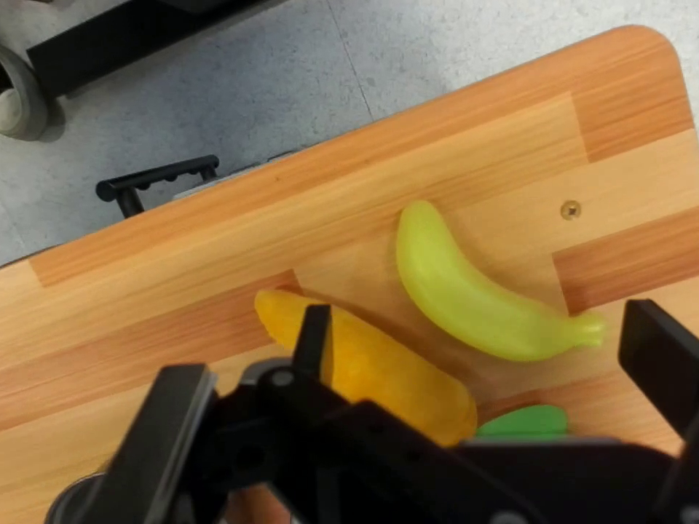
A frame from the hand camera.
sensor-to-banana plush toy at (480, 298) distance: 22 cm
depth to pixel (205, 131): 79 cm
pixel (121, 354) depth (from camera): 27 cm
